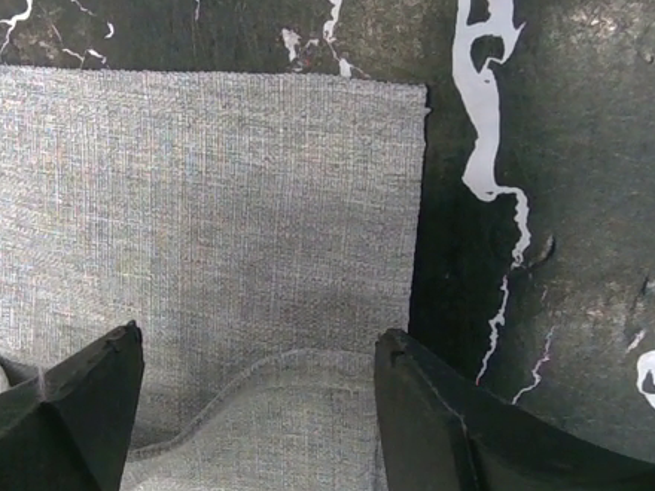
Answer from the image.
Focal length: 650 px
Q: Roughly how far is the spot at pixel (401, 259) from the spot at pixel (124, 67) in the actual scene? Round it.
A: 8 cm.
Q: Depth reading at the spot at pixel (168, 256)? Round it.
A: 17 cm.
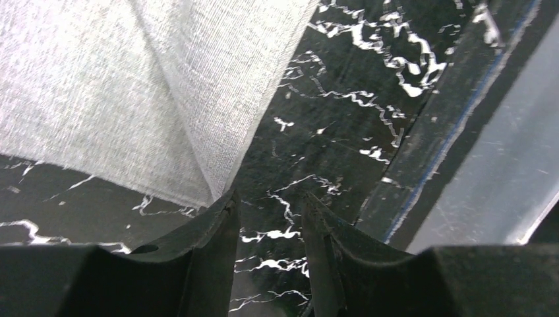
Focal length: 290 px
Q: Roughly how far is the spot at pixel (169, 174) from the spot at pixel (536, 129) in the actual scene? Round it.
A: 49 cm.
Q: Depth reading at the spot at pixel (536, 129)? Round it.
A: 40 cm.
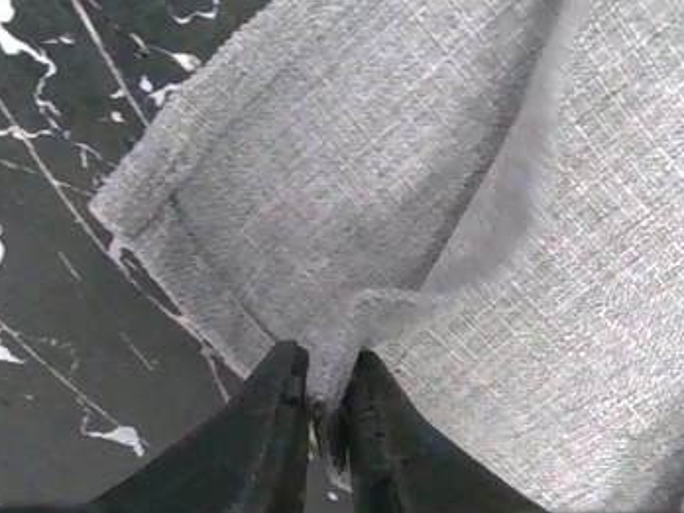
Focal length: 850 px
Q: Roughly how far is the spot at pixel (199, 339) from the spot at pixel (327, 284) in the actual scene? Round it.
A: 3 cm.
Q: Depth reading at the spot at pixel (327, 284)? Round it.
A: 16 cm.
